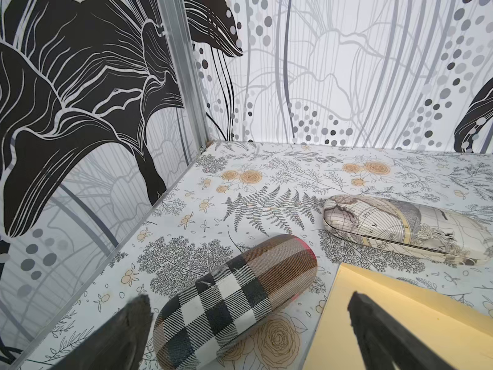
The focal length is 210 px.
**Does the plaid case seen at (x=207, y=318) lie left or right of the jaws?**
left

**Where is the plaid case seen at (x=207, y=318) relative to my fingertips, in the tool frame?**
left by 3.2 centimetres, down by 7.6 centimetres, forward by 4.2 centimetres

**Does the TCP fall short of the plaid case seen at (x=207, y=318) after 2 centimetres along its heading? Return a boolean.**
true

